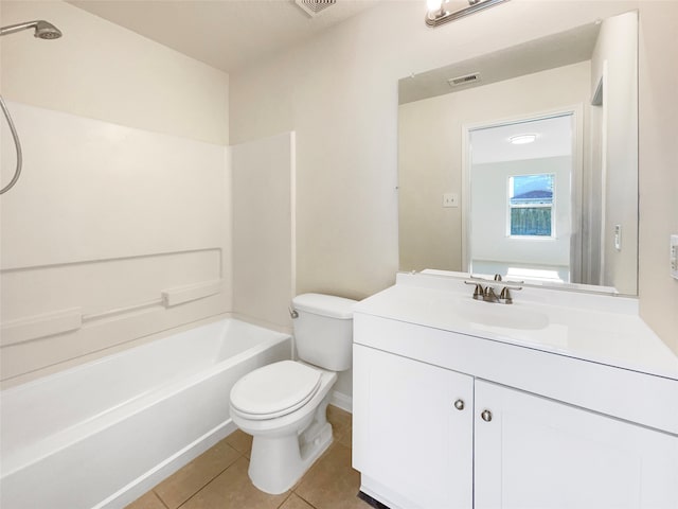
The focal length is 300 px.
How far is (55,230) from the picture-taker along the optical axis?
159cm

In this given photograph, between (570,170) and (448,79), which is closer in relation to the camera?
(570,170)

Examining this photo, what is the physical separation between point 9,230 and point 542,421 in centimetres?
235

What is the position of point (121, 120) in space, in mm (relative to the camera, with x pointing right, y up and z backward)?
(-1350, 831, -1845)

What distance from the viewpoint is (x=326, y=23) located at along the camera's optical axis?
1780 millimetres

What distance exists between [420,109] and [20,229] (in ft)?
6.91

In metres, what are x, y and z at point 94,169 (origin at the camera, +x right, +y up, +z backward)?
(-1.41, 0.49, -1.72)

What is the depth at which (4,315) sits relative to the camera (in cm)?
146

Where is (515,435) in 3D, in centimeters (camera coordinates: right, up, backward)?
(54, -55, -90)

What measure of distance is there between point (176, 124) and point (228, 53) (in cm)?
63

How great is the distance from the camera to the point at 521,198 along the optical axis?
135 cm

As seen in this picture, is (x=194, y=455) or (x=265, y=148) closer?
(x=194, y=455)

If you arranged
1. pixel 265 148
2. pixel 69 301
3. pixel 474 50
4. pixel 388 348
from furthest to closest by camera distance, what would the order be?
pixel 265 148 > pixel 69 301 > pixel 474 50 > pixel 388 348

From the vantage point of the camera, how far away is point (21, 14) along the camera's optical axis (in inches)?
57.9

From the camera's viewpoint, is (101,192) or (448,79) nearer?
(448,79)

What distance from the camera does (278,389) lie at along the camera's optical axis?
1.39 m

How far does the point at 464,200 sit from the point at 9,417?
2.42 m

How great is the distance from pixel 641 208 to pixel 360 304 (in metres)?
1.06

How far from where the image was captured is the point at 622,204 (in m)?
1.11

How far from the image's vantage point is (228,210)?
2467mm

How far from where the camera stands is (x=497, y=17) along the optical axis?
4.37ft

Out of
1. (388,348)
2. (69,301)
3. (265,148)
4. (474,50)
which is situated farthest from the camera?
(265,148)

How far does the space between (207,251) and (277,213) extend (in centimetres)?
69
